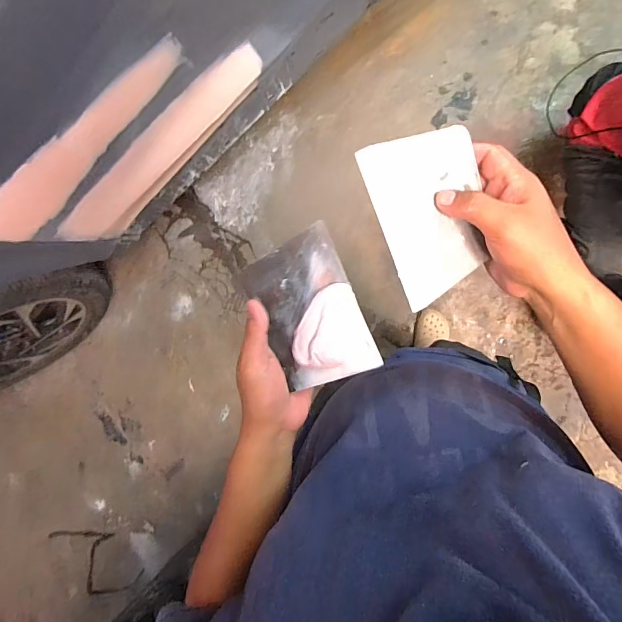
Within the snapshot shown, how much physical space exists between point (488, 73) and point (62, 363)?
1.930 metres

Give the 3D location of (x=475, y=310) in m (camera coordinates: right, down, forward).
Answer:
(0.597, -0.001, 1.422)

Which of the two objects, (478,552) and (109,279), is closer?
(478,552)

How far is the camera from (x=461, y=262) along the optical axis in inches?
14.00

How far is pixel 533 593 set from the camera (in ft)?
0.690

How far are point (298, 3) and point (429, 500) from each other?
1.030m

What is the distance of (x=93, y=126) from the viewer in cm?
74.6

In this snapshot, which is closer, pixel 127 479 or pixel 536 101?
pixel 536 101

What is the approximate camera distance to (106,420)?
5.200 feet

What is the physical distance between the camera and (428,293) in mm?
353

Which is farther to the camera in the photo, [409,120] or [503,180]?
[409,120]

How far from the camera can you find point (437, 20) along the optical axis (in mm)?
1382

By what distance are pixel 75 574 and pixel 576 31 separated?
281.9cm

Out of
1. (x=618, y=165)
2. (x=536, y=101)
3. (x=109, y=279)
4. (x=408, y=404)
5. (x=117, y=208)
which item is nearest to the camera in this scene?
(x=408, y=404)

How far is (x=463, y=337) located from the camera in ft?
4.740

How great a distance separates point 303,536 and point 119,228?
1.096 meters

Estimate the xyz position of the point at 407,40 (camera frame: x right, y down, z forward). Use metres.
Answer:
(0.343, -0.963, 1.395)

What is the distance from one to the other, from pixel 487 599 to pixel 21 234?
102.3cm

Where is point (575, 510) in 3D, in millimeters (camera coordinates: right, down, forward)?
(166, 125, 245)

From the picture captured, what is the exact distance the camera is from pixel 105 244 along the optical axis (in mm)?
1182

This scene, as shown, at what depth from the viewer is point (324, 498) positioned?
0.338 metres

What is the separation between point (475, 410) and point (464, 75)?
1.427 meters

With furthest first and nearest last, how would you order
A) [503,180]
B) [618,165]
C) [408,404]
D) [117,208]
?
[117,208] > [618,165] > [408,404] > [503,180]
